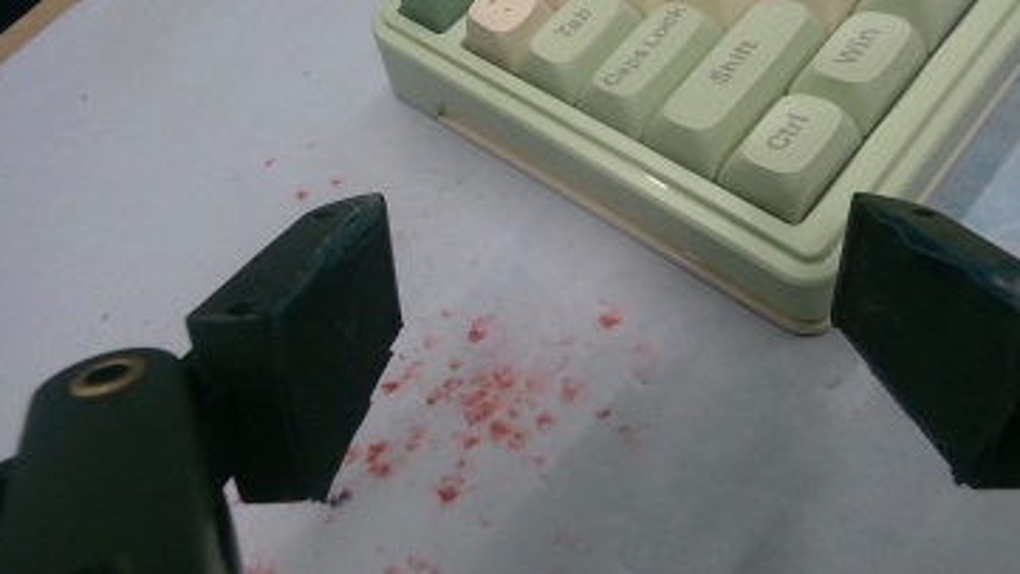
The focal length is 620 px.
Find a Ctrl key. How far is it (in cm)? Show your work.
Position in the image: (795, 151)
Endpoints: (755, 203), (830, 104)
Span in the image = √((830 − 755)² + (203 − 104)²) = 124 px
True span ≈ 2.2 cm
Depth = focal length × true span / span in the image = 620 × 2.2 / 124 = 11.0 cm
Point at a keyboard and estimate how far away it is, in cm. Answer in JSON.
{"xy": [719, 80], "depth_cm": 12.1}
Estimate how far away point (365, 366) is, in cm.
9.0
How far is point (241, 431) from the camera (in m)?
0.072
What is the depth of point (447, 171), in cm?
17.5
